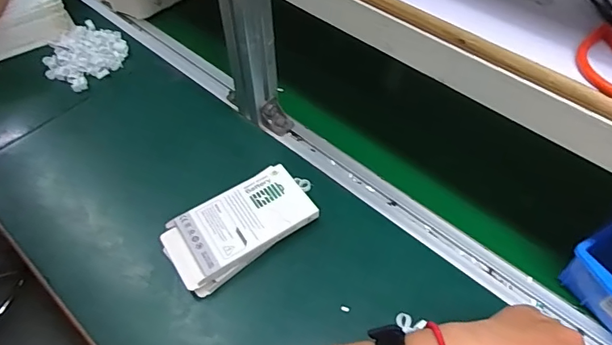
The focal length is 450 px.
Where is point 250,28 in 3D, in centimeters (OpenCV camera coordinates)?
(-5.9, -15.3, 47.5)

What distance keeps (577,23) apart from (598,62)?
4.9 cm

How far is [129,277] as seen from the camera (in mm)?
463

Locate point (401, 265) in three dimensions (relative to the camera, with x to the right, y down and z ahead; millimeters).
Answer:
(99, 96, 471)

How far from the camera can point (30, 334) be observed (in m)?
1.024

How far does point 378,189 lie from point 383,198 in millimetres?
18

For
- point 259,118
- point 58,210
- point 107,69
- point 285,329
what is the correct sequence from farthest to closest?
point 107,69 → point 259,118 → point 58,210 → point 285,329

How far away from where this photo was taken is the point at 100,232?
48.7cm

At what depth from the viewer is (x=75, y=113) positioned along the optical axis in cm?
59.5

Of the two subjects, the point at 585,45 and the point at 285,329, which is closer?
the point at 585,45

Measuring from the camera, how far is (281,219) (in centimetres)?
47.7

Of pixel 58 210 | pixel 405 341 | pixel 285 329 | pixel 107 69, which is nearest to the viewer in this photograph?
pixel 405 341

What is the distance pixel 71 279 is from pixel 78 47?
363 millimetres

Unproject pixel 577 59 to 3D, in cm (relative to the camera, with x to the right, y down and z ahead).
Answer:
(19.7, -8.1, 32.4)

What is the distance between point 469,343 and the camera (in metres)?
0.307

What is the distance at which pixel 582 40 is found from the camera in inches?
13.22

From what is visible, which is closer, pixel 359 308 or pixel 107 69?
pixel 359 308

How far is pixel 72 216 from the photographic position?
1.609ft

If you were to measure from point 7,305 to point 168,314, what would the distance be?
796 mm

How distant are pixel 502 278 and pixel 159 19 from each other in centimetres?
62.7

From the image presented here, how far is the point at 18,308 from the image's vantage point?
1.002 metres

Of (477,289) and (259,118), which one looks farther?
(259,118)

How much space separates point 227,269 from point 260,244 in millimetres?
40
